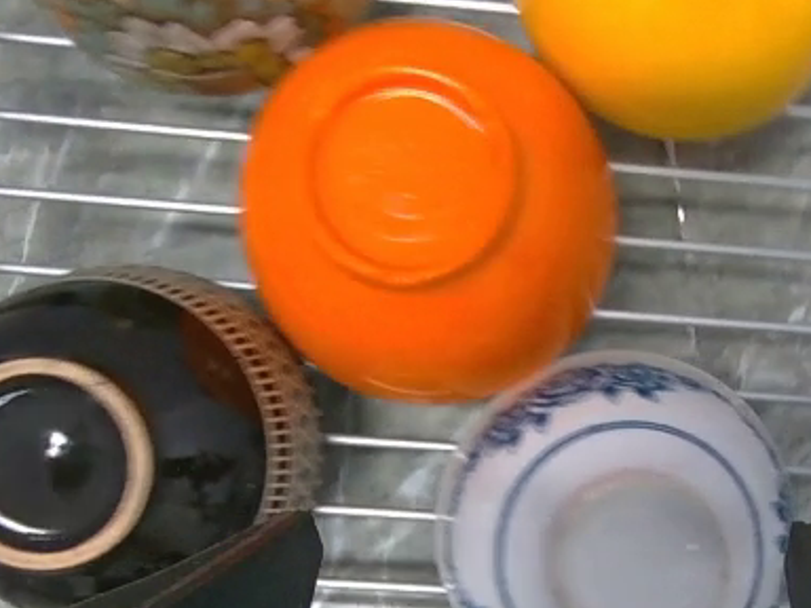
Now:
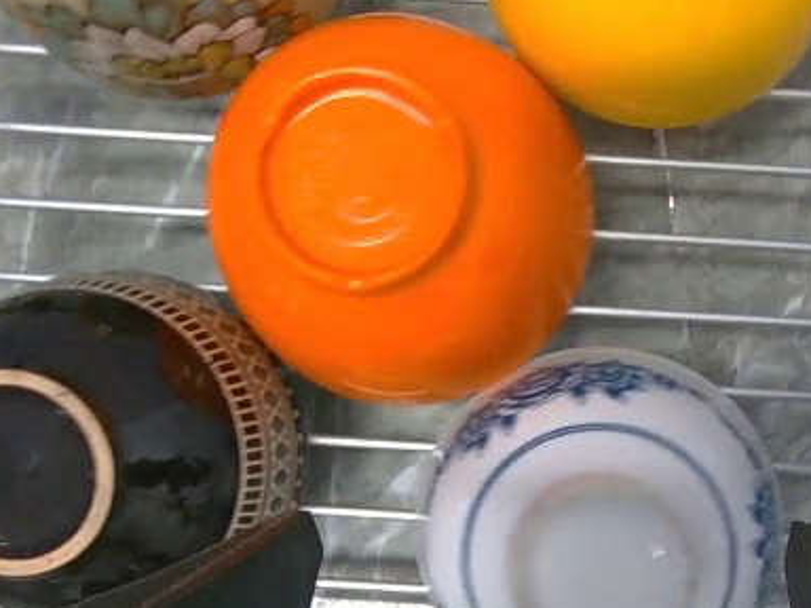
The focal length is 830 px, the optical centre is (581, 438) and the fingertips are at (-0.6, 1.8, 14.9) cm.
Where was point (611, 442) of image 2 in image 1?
[646, 439]
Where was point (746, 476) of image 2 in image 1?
[769, 474]
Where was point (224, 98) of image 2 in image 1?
[249, 96]
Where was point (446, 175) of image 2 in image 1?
[494, 175]
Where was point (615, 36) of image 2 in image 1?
[649, 49]
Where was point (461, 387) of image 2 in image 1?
[484, 387]
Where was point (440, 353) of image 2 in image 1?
[468, 352]
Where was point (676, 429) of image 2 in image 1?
[705, 428]
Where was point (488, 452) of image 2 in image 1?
[522, 449]
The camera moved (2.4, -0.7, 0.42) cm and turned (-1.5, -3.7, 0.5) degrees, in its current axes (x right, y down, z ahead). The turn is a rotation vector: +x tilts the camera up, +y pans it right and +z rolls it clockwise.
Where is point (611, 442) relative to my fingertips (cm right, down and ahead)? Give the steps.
In image 1: (646, 439)
Lens distortion: small
Without the rotation = (646, 439) rotated by (1.5, 3.7, -0.5) degrees = (700, 416)
Parallax in x = 700 - 611 = 89 px
Pixels from centre = 700 - 581 = 119 px
Depth = (focal length × move right - pixels from centre × move ahead) / parallax = (830 × 2.4 - 119 × 0.42) / 89 = (1992 - 49.98) / 89 = 1942.02 / 89 = 21.8 cm
Right of the camera = (x - centre x) × depth / focal length = (611 - 581) × 21.8 / 830 = 0.8 cm
Down from the camera = (y - centre y) × depth / focal length = (442 - 438) × 21.8 / 830 = 0.1 cm
Offset = (right, down, depth) - fingertips = (0.8, 0.1, 21.8) - (-0.6, 1.8, 14.9) = (1.4, -1.7, 6.9) cm
Is that point where the fingertips would close? no
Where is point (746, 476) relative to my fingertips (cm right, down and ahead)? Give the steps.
In image 1: (769, 474)
Lens distortion: small
Without the rotation = (769, 474) rotated by (1.5, 3.7, -0.5) degrees = (826, 451)
Parallax in x = 826 - 746 = 80 px
Pixels from centre = 826 - 581 = 245 px
Depth = (focal length × move right - pixels from centre × move ahead) / parallax = (830 × 2.4 - 245 × 0.42) / 80 = (1992 - 102.9) / 80 = 1889.1 / 80 = 23.6 cm
Right of the camera = (x - centre x) × depth / focal length = (746 - 581) × 23.6 / 830 = 4.7 cm
Down from the camera = (y - centre y) × depth / focal length = (476 - 438) × 23.6 / 830 = 1.1 cm
Offset = (right, down, depth) - fingertips = (4.7, 1.1, 23.6) - (-0.6, 1.8, 14.9) = (5.3, -0.7, 8.7) cm
Is that point where the fingertips would close? no
